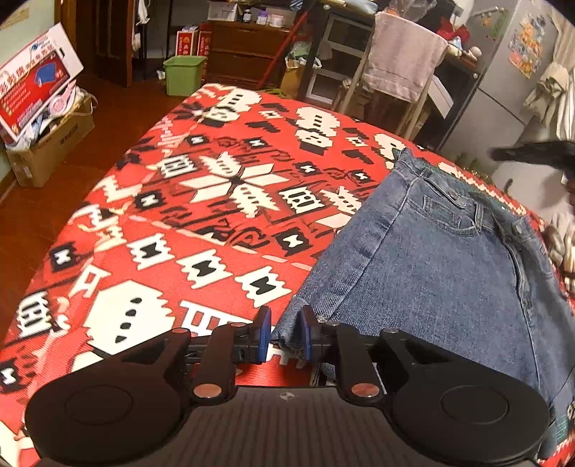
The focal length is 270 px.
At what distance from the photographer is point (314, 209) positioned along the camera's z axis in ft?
0.838

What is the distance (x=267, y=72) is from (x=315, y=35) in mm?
367

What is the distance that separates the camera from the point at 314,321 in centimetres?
12.1

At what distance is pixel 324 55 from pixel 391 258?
170.7 centimetres

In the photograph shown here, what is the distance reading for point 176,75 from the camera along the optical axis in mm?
1255

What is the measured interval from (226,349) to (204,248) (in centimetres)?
13.1

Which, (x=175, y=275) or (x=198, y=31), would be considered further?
(x=198, y=31)

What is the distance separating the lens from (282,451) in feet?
0.136

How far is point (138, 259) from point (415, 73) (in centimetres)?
121.9

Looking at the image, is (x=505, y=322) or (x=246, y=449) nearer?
(x=246, y=449)

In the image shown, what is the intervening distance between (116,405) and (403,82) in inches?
50.32

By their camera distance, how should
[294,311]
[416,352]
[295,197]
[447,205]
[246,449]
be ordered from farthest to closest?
[447,205] → [295,197] → [294,311] → [416,352] → [246,449]

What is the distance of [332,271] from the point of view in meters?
0.207

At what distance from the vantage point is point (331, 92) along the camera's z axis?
165.5cm

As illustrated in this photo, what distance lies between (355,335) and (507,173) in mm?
2129

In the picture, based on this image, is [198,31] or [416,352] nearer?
[416,352]

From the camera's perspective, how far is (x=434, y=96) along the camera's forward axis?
124.0 centimetres

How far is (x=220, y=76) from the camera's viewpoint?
1.453 metres

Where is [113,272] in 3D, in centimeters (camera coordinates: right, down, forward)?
(-13.0, 1.7, 16.9)

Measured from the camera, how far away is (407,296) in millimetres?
207

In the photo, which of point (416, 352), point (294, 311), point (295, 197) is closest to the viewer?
point (416, 352)

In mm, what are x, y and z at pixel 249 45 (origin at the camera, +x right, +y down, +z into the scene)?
(-232, -1233, 1267)

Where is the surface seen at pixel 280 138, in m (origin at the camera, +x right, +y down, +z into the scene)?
(-0.010, -0.140, 0.320)
